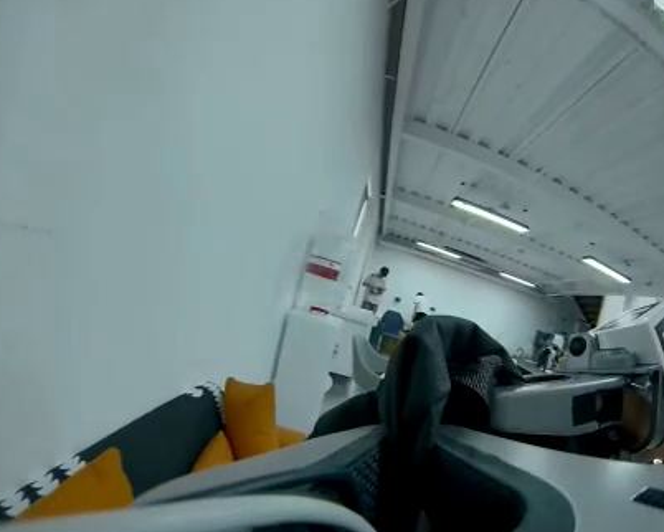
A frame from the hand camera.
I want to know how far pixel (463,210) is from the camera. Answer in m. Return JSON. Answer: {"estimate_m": 3.89}
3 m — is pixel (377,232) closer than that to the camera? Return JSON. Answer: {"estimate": false}
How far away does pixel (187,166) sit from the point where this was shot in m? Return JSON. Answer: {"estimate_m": 0.54}
